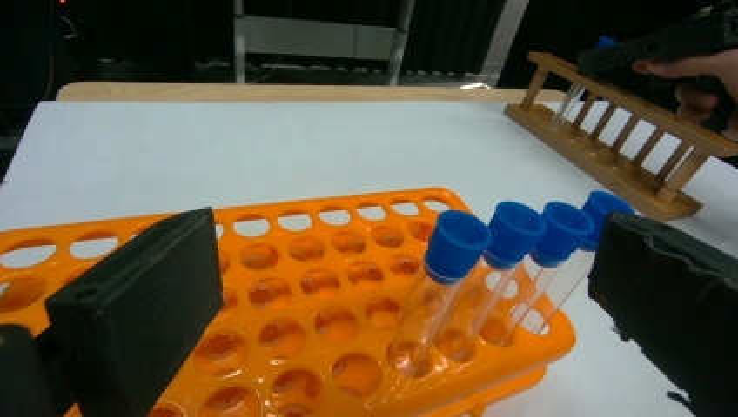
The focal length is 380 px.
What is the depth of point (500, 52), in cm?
276.6
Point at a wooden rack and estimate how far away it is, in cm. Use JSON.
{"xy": [650, 190], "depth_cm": 38.9}
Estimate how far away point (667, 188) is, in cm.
36.9
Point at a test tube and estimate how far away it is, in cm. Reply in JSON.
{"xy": [460, 238], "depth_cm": 11.3}
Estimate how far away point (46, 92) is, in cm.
114.5
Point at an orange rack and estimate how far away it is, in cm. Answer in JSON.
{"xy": [321, 256], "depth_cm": 18.8}
